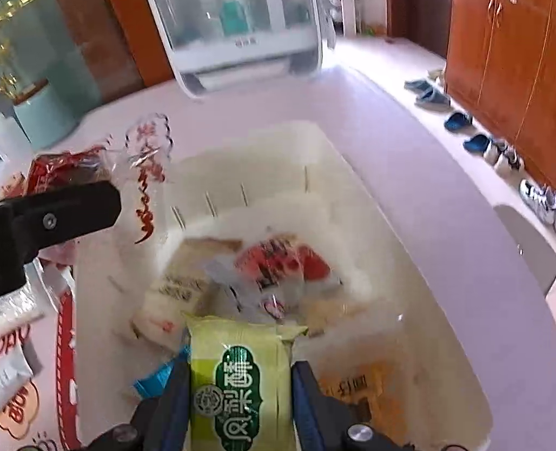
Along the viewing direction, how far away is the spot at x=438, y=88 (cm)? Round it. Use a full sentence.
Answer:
The spot at x=438, y=88 appears at a camera distance of 189 cm.
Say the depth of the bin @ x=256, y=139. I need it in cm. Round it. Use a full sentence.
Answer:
The camera sees the bin @ x=256, y=139 at a depth of 31 cm.
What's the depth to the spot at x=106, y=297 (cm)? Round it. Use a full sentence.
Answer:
Looking through the camera, the spot at x=106, y=297 is about 26 cm away.
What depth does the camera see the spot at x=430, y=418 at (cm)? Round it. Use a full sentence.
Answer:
The distance from the camera to the spot at x=430, y=418 is 19 cm.
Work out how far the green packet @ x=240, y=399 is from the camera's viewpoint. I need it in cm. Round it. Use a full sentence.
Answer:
Looking through the camera, the green packet @ x=240, y=399 is about 9 cm away.
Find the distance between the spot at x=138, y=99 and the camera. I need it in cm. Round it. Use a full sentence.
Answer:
In camera coordinates, the spot at x=138, y=99 has a depth of 61 cm.
